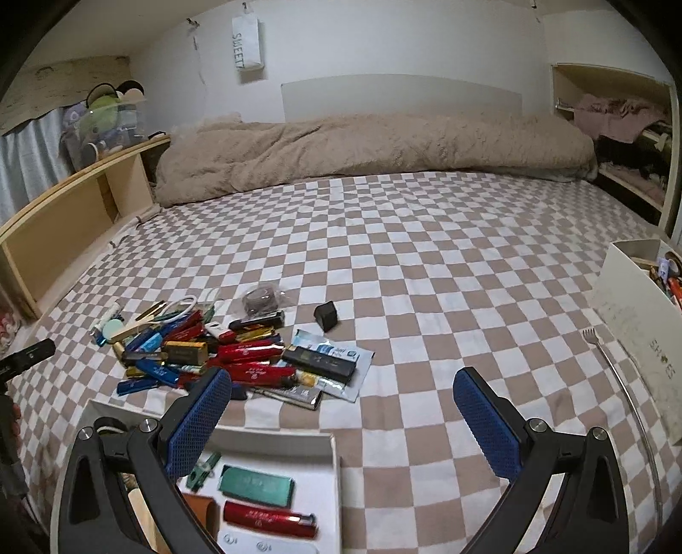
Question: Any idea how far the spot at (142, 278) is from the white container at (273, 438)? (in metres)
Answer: 0.538

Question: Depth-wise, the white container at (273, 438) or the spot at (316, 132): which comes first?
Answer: white container at (273, 438)

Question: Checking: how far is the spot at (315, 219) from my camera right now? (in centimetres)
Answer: 59.4

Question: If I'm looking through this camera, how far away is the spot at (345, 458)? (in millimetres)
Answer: 197

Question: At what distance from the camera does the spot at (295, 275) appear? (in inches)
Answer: 17.0

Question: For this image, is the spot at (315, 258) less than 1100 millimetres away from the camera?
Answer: Yes.

